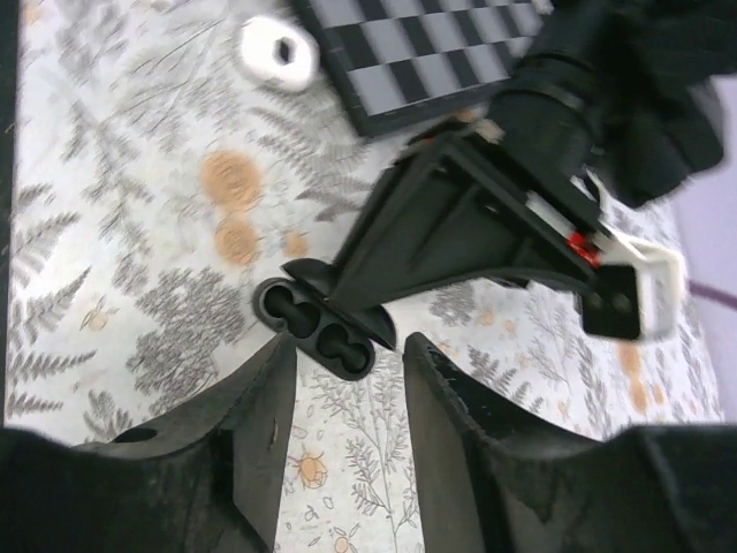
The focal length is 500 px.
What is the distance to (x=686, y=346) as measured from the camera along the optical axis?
584 millimetres

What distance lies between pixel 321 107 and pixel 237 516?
335mm

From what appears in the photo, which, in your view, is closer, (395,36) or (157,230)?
(157,230)

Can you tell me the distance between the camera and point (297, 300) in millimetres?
215

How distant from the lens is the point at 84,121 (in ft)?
0.885

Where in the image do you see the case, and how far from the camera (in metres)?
[318, 328], 0.214 metres

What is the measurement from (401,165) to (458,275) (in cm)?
6.4

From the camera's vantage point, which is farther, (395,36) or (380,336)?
(395,36)

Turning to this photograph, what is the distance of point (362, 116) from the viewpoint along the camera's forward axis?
35.9cm

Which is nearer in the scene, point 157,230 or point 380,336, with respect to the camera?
point 380,336

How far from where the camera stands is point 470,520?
0.064 meters

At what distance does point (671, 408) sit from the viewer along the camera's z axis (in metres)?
0.533

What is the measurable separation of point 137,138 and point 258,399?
0.245 metres

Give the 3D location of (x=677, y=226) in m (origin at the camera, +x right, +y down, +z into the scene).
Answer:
(0.398, -0.064, 0.652)

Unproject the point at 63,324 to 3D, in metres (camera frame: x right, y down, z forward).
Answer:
(-0.151, 0.024, 0.240)

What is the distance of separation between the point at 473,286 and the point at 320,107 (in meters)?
0.184

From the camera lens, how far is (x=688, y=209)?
0.645 m

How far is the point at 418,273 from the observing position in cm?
22.2
